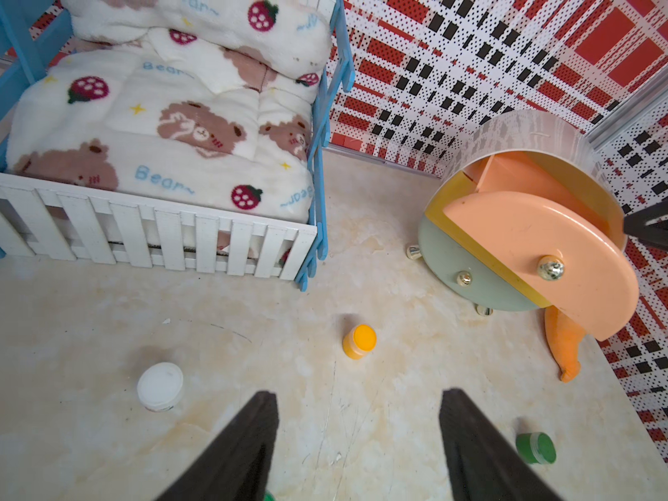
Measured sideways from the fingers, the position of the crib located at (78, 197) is 21.9 cm to the left.
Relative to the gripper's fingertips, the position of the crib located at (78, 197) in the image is higher.
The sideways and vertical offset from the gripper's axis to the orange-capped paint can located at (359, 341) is 0.3 cm to the right and 15.7 cm down.
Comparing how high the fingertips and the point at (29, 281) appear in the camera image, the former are lower.
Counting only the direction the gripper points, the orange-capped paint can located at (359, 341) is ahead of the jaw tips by 19.0 cm.
